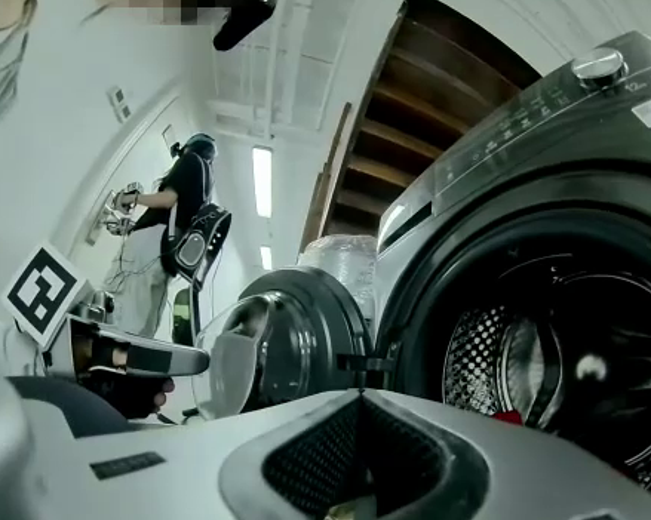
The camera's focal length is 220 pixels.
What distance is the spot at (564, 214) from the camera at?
14 centimetres
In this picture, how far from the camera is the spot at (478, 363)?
46 centimetres
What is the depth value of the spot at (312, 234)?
211 centimetres
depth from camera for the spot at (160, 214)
86 centimetres
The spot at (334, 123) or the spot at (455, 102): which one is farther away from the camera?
the spot at (334, 123)
